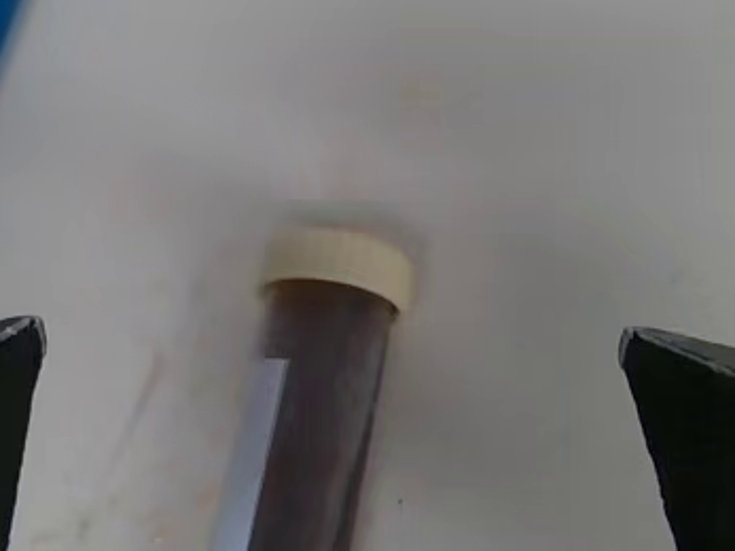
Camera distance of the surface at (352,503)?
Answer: Approximately 7.2 inches.
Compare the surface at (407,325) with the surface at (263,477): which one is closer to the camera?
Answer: The surface at (263,477) is in front.
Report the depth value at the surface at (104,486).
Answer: 7.7 inches, roughly.
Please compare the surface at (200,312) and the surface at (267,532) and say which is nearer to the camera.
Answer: The surface at (267,532) is in front.
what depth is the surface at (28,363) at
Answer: Estimated at 3.6 inches.
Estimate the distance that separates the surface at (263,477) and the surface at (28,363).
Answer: roughly 3.6 inches
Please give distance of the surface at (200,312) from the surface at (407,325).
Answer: I'd say 2.1 inches.
